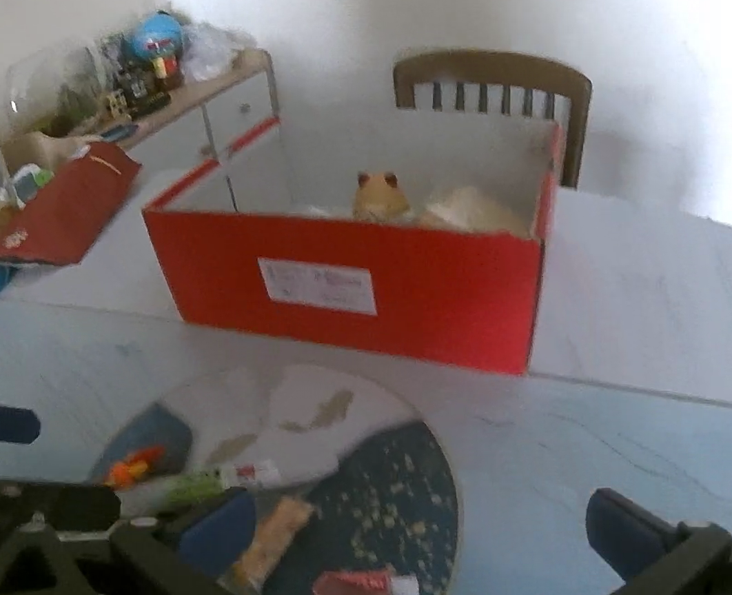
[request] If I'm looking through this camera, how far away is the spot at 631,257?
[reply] Approximately 41.3 centimeters.
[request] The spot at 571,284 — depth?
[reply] Approximately 39.0 centimeters.
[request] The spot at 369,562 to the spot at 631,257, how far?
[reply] Approximately 34.3 centimeters.
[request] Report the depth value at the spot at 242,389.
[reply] Approximately 34.1 centimeters.
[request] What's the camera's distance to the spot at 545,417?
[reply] Approximately 29.1 centimeters.
